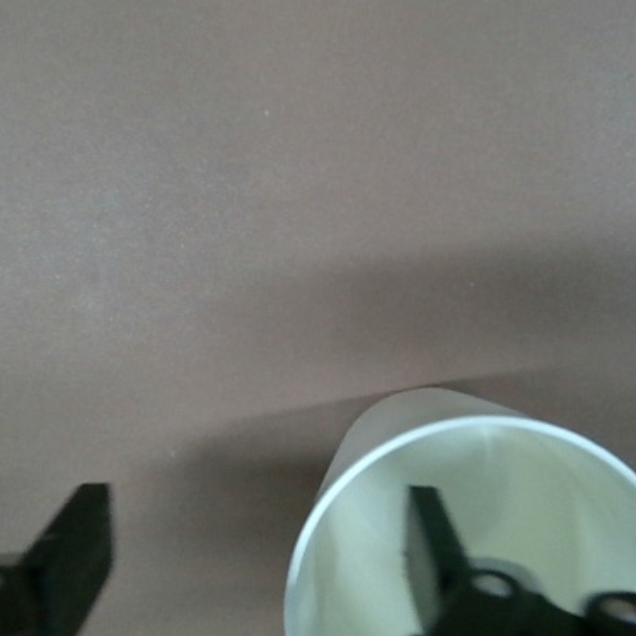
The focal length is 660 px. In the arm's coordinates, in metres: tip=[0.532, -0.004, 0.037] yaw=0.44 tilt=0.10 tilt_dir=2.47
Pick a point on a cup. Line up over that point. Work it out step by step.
Cup: pixel (549, 526)
Where the gripper would land: (272, 483)
Gap right in the picture ~ 0.081 m
Gap up in the picture ~ -0.008 m
Picture right, in the arm's axes = (cos(yaw), sin(yaw)) = (cos(0.44), sin(0.44)) = (0.905, 0.426)
Picture up, in the arm's axes = (-sin(yaw), cos(yaw)) = (-0.426, 0.905)
Move = gap right * picture right + gap up * picture up = 0.081 * (0.905, 0.426) + (-0.008) * (-0.426, 0.905) = (0.077, 0.027) m
Goal = tip + move = (0.532, -0.004) + (0.077, 0.027) = (0.609, 0.023) m
Distance to move = sqrt(0.077**2 + 0.027**2) = 0.082 m
Lined up before moving (within 0.02 m)? 0.082 >= 0.02, so no
